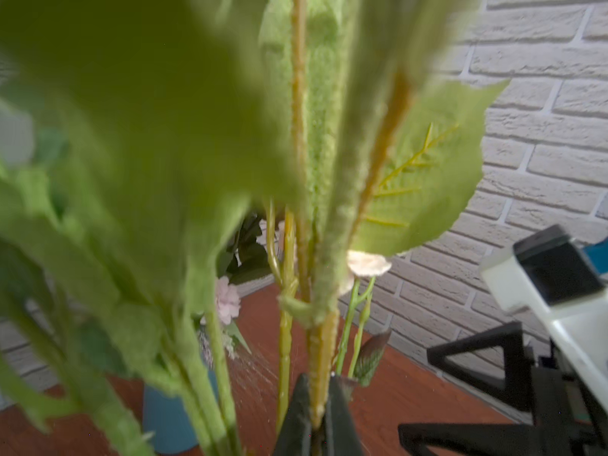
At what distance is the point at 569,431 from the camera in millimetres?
115

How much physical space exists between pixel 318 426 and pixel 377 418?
18.29 inches

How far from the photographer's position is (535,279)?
127 millimetres

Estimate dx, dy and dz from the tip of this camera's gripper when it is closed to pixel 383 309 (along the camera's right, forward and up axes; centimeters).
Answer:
(20.8, 56.9, -15.0)

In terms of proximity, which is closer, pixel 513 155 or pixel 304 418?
pixel 304 418

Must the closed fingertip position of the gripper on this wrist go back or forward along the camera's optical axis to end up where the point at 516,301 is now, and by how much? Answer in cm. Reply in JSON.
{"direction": "forward", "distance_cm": 4.1}

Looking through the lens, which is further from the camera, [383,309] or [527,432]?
[383,309]

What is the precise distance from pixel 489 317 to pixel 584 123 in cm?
36.1

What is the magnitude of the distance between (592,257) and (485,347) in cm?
10.8

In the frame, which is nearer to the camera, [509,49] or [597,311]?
[597,311]

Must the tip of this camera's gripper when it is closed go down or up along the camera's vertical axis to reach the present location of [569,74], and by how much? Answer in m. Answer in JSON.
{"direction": "up", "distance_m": 0.286}

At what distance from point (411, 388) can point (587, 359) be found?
1.501 feet

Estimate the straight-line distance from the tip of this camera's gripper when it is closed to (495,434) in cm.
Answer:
11.4

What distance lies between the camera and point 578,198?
1.344 feet

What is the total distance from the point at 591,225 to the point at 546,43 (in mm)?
292

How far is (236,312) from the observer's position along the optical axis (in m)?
0.220

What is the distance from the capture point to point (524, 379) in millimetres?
186

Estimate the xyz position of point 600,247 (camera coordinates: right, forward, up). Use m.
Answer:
(0.153, 0.122, -0.009)

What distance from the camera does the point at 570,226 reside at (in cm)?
42.0

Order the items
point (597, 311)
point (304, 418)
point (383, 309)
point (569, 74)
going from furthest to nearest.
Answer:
point (383, 309)
point (569, 74)
point (597, 311)
point (304, 418)

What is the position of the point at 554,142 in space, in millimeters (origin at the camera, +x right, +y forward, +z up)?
(430, 419, 137)

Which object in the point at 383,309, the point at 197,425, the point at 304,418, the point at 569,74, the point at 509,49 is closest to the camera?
the point at 304,418

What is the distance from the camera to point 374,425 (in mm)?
418

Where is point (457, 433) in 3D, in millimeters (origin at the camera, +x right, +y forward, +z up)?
(88, 136, -109)

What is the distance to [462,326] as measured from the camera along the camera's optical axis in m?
0.549

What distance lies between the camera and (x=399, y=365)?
555mm

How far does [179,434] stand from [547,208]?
673 millimetres
